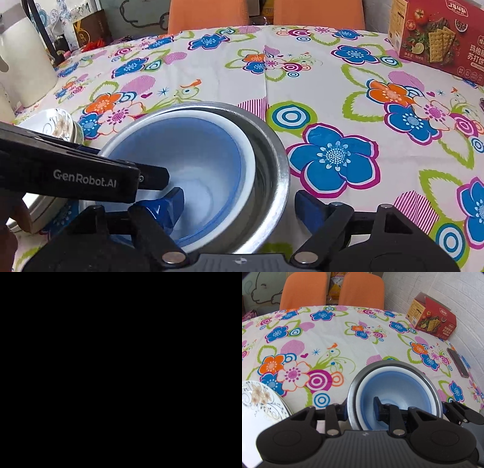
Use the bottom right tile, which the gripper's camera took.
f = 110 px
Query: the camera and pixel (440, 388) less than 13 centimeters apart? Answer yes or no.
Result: no
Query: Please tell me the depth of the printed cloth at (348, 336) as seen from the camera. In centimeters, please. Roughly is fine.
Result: Approximately 28 centimeters.
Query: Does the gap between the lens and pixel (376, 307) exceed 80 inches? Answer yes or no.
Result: no
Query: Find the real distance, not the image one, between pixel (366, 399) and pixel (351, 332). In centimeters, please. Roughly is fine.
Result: Roughly 22 centimeters in a straight line.
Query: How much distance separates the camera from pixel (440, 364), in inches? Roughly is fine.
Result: It's roughly 13 inches from the lens.
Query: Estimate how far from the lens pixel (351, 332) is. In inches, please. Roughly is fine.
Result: Approximately 12 inches.
